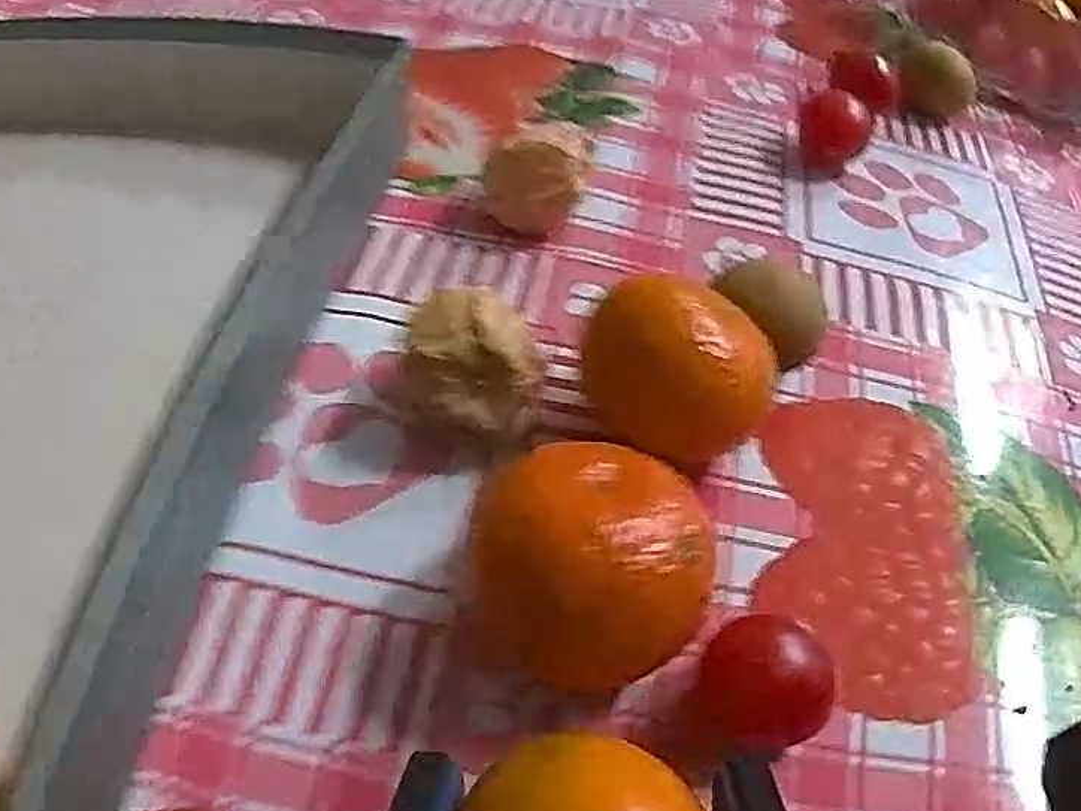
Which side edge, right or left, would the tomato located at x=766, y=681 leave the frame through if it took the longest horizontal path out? left
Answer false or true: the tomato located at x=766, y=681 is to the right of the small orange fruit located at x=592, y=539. true
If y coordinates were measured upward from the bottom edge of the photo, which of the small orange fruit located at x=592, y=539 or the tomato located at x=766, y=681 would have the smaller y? the tomato
